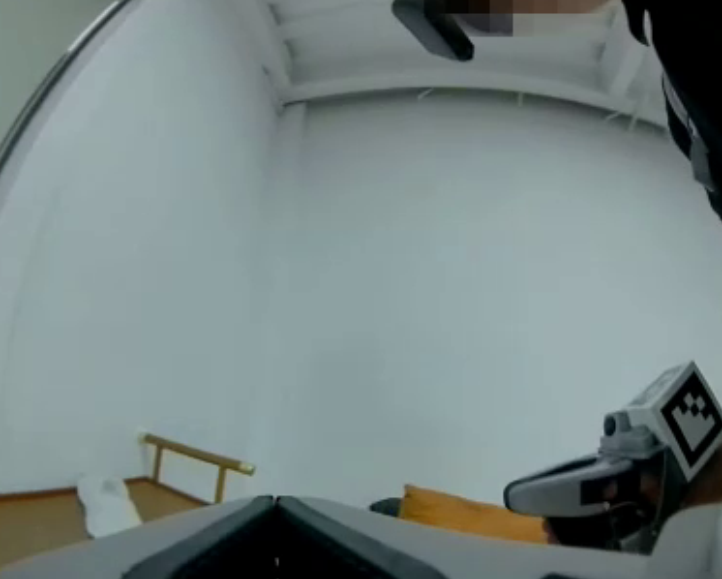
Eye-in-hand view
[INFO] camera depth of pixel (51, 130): 39.5 centimeters
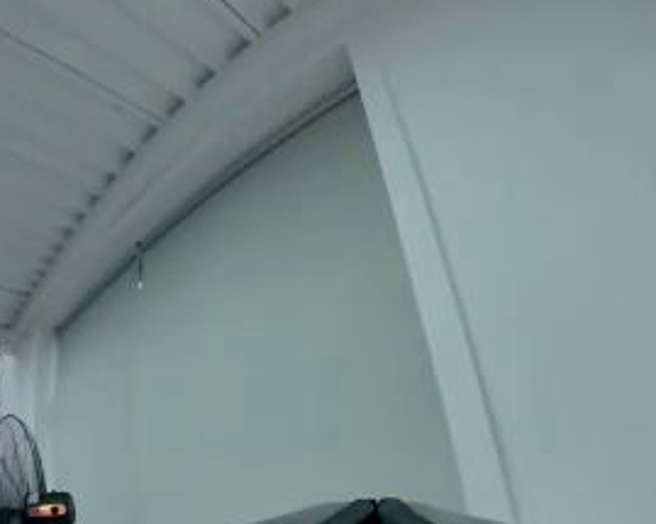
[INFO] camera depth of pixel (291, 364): 128.9 centimeters
